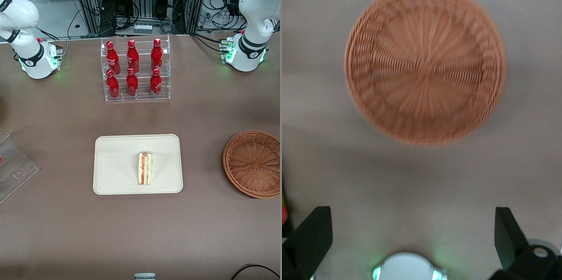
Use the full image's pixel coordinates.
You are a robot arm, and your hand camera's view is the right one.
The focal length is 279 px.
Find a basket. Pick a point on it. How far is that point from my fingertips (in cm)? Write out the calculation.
Where the fingertips would meet: at (415, 211), depth ≈ 16.3 cm
Basket: at (425, 64), depth ≈ 53.8 cm
Forward = object depth − fingertip depth = 53.8 − 16.3 = 37.5 cm
Right of the fingertips ≈ -0.9 cm
Down from the fingertips ≈ -16.4 cm
Total distance = √(forward² + right² + down²) = √(37.5² + (-0.9)² + (-16.4)²) = 40.9 cm
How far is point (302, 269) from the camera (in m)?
0.116
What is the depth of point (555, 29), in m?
0.515
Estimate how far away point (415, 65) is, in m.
0.541
